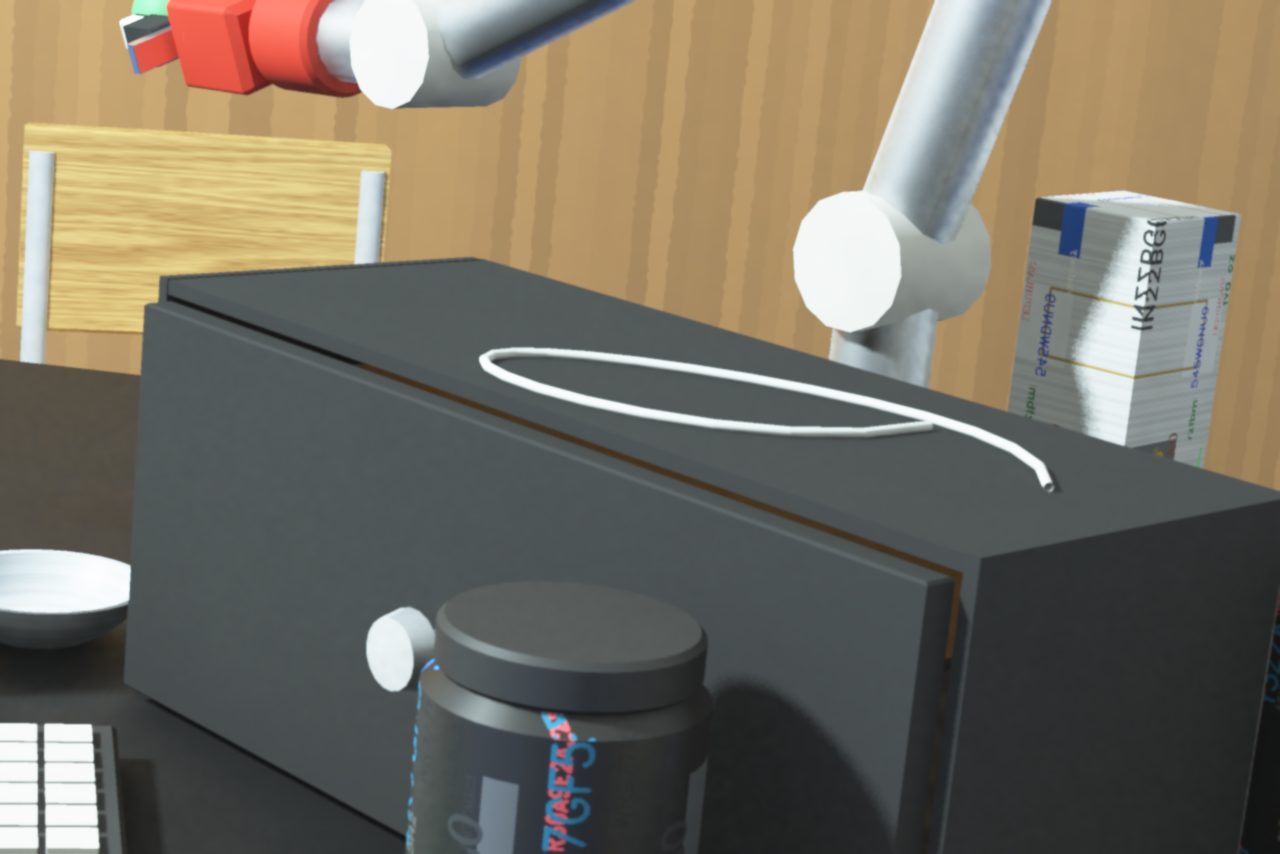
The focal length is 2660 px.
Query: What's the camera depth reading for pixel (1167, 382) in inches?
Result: About 48.1 inches from the camera.
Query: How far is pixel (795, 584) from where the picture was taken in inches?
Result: Roughly 29.9 inches from the viewpoint.
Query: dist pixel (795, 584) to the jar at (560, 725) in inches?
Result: I get 3.7 inches.
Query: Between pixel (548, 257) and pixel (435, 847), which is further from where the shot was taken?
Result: The farther one is pixel (548, 257).
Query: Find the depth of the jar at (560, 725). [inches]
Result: It's about 27.6 inches away.
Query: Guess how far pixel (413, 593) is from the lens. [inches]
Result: The camera is 35.0 inches from pixel (413, 593).
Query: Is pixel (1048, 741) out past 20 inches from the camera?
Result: yes
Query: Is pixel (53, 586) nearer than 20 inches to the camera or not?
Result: no
